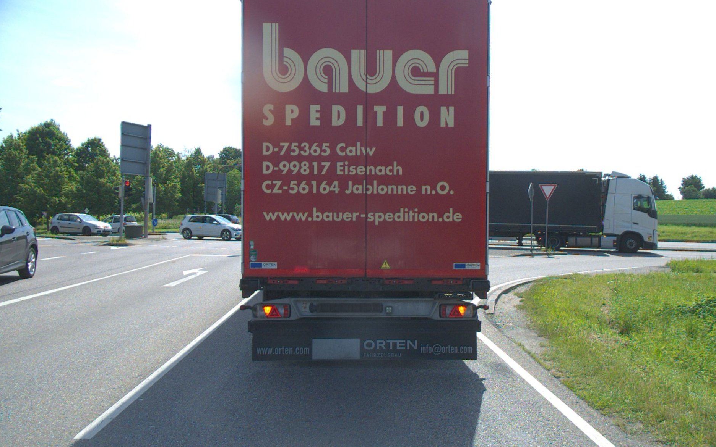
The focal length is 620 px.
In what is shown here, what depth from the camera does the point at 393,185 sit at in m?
6.46

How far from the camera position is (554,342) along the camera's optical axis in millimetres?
8055

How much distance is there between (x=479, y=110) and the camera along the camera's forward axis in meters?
6.28

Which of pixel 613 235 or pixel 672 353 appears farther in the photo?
pixel 613 235

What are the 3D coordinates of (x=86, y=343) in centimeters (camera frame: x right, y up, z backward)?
(-328, -139, -753)

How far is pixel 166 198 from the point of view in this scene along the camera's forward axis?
74.1 m

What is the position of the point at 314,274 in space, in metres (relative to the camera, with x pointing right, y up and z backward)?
(-0.44, -0.50, -6.28)

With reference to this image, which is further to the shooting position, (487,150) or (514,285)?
(514,285)

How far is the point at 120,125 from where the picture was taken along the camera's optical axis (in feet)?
113

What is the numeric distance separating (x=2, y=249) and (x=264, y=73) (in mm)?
9369

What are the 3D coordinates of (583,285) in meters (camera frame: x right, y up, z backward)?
(5.75, -1.51, -15.64)

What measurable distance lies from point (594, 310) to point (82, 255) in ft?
61.8

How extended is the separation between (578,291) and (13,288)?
493 inches

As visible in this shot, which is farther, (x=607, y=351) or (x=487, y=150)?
(x=607, y=351)

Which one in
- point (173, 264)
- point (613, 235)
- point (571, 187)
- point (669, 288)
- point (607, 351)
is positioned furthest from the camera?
point (613, 235)

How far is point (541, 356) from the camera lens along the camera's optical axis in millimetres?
7230

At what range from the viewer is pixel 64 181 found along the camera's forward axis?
74490mm

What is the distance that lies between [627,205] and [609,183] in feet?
4.50

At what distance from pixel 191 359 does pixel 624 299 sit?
9577 mm

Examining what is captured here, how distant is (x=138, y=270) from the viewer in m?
17.1

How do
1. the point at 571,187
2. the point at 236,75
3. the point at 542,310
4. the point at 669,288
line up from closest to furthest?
1. the point at 236,75
2. the point at 542,310
3. the point at 669,288
4. the point at 571,187

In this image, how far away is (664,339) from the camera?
8673 mm

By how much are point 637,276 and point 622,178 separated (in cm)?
1493
